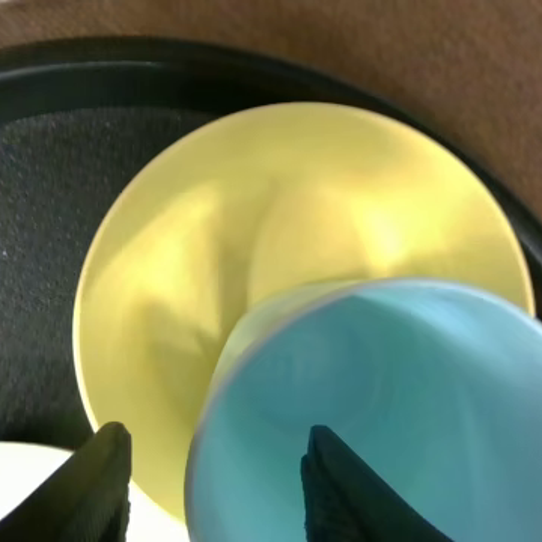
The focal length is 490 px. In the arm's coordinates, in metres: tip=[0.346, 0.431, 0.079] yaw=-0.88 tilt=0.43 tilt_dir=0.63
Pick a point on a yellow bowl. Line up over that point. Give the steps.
Yellow bowl: pixel (234, 240)
Going straight down, the gripper lands at: (208, 370)
Offset right in the picture ≈ 0.009 m
Offset up in the picture ≈ 0.045 m
Picture right, in the arm's axes = (cos(yaw), sin(yaw)) = (cos(-0.88), sin(-0.88)) = (0.637, -0.771)
Picture up, in the arm's axes = (-sin(yaw), cos(yaw)) = (0.771, 0.637)
Move = offset right * picture right + offset up * picture up = 0.009 * (0.637, -0.771) + 0.045 * (0.771, 0.637) = (0.040, 0.022) m
Target = tip + move = (0.346, 0.431) + (0.040, 0.022) = (0.386, 0.453) m
Distance to move = sqrt(0.040^2 + 0.022^2) = 0.046 m
Already lined up (within 0.02 m)? 0.046 >= 0.02, so no
